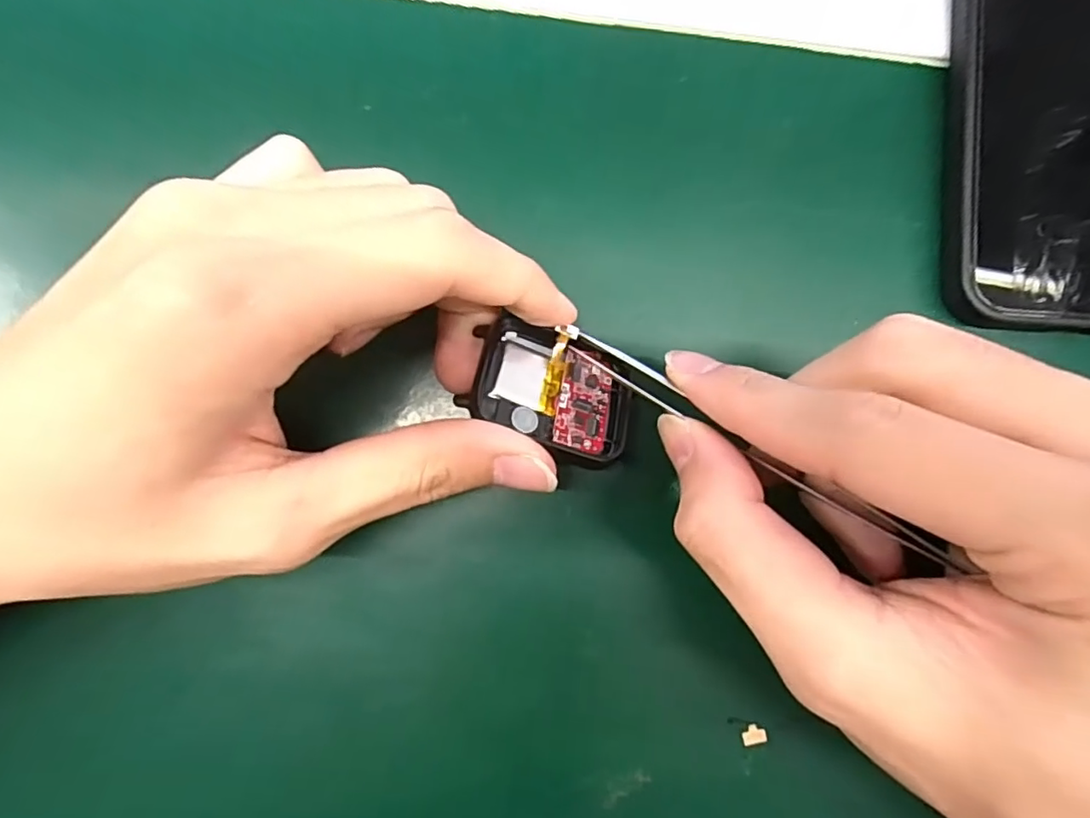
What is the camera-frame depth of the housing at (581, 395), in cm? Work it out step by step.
Edge pixels: (479, 360), (629, 425)
Physical size across the view: about 4.5 cm
Apparent size = sqrt((629 - 479)^2 + (425 - 360)^2) = 163 px
Focal length: about 580 px
Distance = focal length * physical size / apparent size = 580 * 4.5 / 163 = 16.0 cm
